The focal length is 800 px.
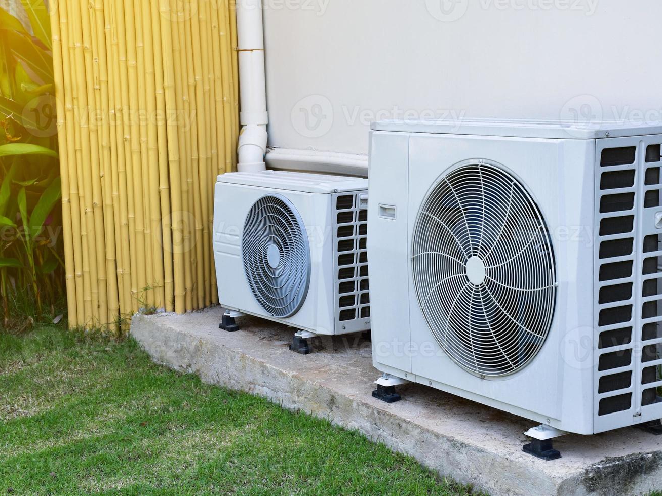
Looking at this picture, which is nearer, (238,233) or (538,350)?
(538,350)

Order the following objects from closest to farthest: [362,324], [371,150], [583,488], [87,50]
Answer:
[583,488] → [371,150] → [362,324] → [87,50]

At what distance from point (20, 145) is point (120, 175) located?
55cm

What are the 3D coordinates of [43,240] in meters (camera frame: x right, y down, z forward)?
(-1.66, -0.04, 4.65)

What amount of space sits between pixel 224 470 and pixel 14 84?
2834mm

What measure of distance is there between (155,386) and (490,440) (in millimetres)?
1801

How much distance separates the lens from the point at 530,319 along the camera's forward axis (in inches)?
92.8

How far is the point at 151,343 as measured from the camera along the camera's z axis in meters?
4.16

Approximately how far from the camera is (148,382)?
3791 millimetres

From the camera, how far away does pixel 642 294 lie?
2347mm

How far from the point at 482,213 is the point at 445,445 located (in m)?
0.76

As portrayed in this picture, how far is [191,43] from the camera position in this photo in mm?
4132

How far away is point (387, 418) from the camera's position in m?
2.82

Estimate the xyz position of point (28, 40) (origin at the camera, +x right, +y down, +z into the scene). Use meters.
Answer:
(-1.73, -1.19, 4.61)

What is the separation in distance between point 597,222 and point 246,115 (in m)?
2.56

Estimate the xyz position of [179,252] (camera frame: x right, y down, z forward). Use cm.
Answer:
(-79, 2, 420)

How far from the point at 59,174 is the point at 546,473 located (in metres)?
3.41

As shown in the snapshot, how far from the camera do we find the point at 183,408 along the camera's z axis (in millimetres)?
3437

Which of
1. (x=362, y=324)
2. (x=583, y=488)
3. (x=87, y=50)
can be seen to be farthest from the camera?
(x=87, y=50)

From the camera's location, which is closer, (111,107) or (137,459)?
(137,459)

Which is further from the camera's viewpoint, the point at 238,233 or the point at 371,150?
the point at 238,233

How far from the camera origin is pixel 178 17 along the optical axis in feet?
13.3

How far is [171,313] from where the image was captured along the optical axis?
427cm
